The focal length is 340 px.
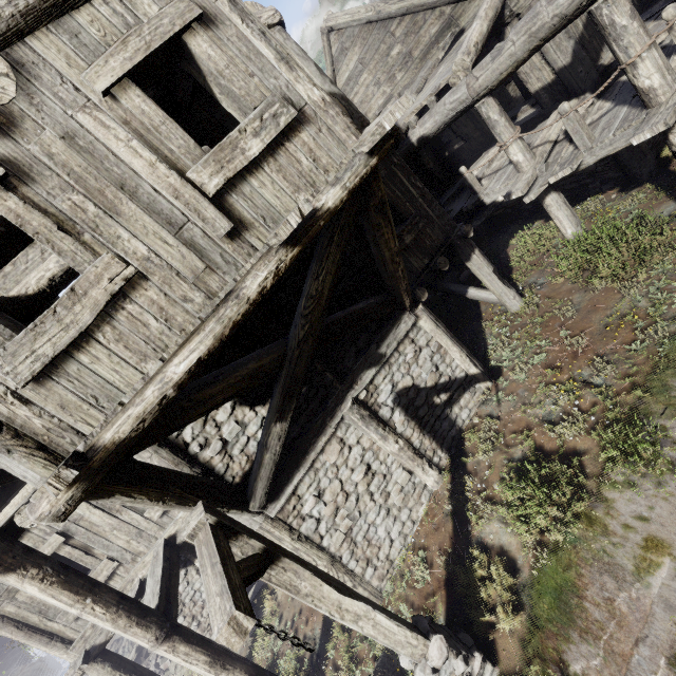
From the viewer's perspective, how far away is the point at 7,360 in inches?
109

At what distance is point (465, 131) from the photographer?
33.8 feet

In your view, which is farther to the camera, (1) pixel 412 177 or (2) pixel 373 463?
(1) pixel 412 177

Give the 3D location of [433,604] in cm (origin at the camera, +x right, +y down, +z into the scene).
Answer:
(165, 460, 584)

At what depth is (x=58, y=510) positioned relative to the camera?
2891 mm

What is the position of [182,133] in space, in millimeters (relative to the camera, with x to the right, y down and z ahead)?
(-1530, -2007, 3318)

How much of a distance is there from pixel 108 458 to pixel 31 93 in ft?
10.6

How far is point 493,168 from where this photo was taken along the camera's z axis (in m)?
9.16

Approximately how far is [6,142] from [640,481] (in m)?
7.95

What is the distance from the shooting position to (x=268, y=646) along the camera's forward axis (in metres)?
8.58

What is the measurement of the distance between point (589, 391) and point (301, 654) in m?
8.20

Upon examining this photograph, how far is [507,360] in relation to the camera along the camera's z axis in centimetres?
773

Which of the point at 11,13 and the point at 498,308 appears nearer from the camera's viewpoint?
the point at 11,13

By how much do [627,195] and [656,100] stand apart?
3.53m

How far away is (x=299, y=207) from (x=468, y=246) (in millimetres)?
5651

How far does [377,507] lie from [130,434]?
5.08m

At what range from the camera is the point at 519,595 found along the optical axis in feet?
16.3

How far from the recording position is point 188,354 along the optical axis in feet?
10.7

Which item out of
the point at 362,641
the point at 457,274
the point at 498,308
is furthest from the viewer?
the point at 457,274

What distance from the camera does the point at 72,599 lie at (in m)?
4.80

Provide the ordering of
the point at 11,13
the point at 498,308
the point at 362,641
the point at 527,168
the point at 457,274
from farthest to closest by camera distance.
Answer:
the point at 457,274 → the point at 498,308 → the point at 527,168 → the point at 362,641 → the point at 11,13

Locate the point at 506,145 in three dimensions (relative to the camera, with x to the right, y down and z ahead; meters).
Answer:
(3.69, -4.22, 7.40)

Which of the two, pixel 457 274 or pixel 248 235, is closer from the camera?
pixel 248 235
